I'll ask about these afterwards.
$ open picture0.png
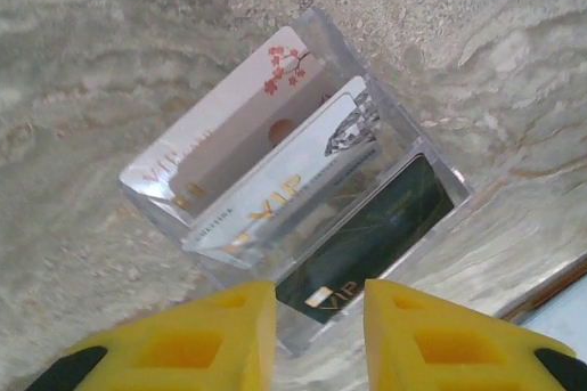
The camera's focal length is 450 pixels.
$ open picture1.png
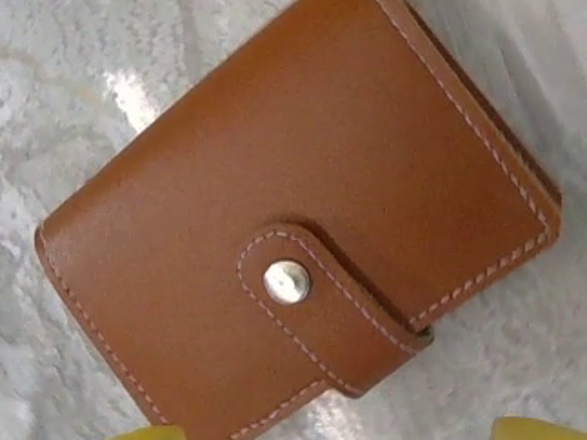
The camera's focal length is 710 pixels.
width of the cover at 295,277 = 10.4 centimetres
